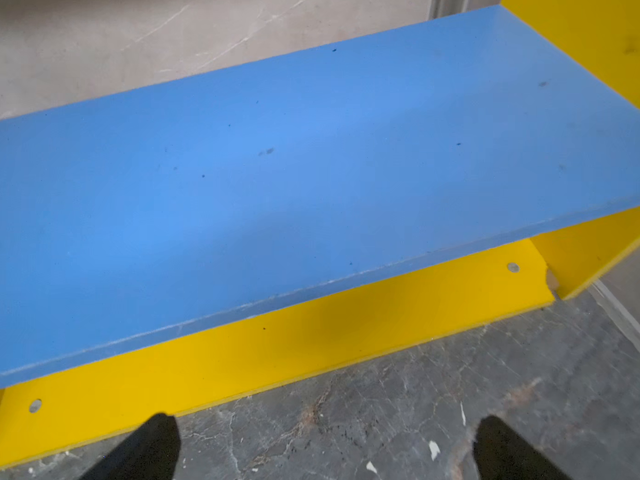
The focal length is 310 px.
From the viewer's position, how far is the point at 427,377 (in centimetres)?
24.5

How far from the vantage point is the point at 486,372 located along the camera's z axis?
0.794ft

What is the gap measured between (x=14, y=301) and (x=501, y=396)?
312mm

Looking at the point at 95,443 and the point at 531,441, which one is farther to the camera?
the point at 95,443

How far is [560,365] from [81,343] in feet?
1.044

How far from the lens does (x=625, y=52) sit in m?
0.185

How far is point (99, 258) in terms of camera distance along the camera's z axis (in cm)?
16.3

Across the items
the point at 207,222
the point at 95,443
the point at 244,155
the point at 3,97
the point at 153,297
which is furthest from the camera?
the point at 3,97

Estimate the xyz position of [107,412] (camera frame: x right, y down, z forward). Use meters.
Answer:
(-0.171, 0.130, 0.248)

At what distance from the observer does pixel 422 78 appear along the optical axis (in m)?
0.219

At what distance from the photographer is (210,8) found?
34.6cm

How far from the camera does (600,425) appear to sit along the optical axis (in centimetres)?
21.5

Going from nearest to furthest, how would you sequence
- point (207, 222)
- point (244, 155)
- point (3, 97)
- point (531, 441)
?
point (207, 222) < point (244, 155) < point (531, 441) < point (3, 97)

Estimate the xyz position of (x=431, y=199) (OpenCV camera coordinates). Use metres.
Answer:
(0.059, -0.020, 0.162)

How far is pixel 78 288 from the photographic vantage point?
0.154 meters

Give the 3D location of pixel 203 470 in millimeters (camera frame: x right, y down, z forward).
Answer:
(-87, 162, 228)

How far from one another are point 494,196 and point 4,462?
38.5cm

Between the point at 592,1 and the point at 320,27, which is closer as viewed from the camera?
the point at 592,1

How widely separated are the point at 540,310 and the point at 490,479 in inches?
9.01

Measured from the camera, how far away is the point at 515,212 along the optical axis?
0.500 feet

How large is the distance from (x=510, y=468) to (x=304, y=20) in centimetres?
43.5

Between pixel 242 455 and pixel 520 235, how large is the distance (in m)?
0.236
